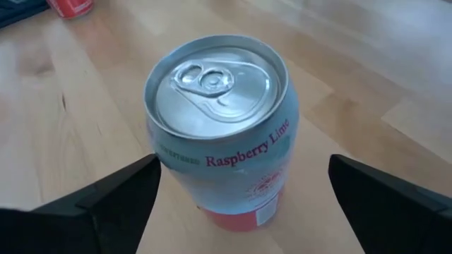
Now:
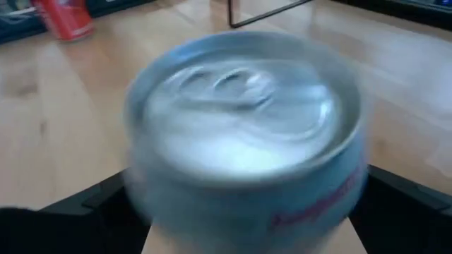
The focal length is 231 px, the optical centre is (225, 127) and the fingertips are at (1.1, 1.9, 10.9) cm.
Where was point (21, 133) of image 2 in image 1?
[47, 108]
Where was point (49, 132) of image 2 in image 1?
[69, 106]
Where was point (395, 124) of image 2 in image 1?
[366, 87]
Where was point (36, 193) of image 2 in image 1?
[68, 155]
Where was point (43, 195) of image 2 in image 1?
[74, 156]
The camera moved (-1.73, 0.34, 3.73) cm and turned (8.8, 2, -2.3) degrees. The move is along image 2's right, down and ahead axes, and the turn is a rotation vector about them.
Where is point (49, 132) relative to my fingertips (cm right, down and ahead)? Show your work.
Same point in image 1: (69, 106)
Lens distortion: small
With the camera's turn undone = (69, 106) rotated by (-8.8, -2, 2.3) degrees = (58, 135)
Parallax in x = 58 - 49 = 9 px, too small to triangulate
Depth by eye ≈ 23.5 cm
Right of the camera ≈ -18.2 cm
Down from the camera ≈ 0.5 cm
Offset = (right, down, depth) - fingertips = (-18.2, 0.5, 23.5) - (1.1, 1.9, 10.9) = (-19.3, -1.4, 12.6) cm
Between the fingers? no
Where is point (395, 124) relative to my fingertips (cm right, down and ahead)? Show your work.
Same point in image 1: (366, 87)
Lens distortion: small
With the camera's turn undone = (366, 87) rotated by (-8.8, -2, 2.3) degrees = (354, 129)
Parallax in x = 354 - 395 = -41 px
Pixels from centre = 354 - 225 = 129 px
Depth = (focal length · move right - pixels from centre · move ahead) / parallax = (231 · (-1.73) - 129 · 3.73) / (-41) = (-399.63 - 481.17) / (-41) = -880.8 / (-41) = 21.5 cm
Right of the camera = (x - centre x) · depth / focal length = (395 - 225) · 21.5 / 231 = 15.8 cm
Down from the camera = (y - centre y) · depth / focal length = (124 - 127) · 21.5 / 231 = -0.3 cm
Offset = (right, down, depth) - fingertips = (15.8, -0.3, 21.5) - (1.1, 1.9, 10.9) = (14.7, -2.2, 10.6) cm
Between the fingers? no
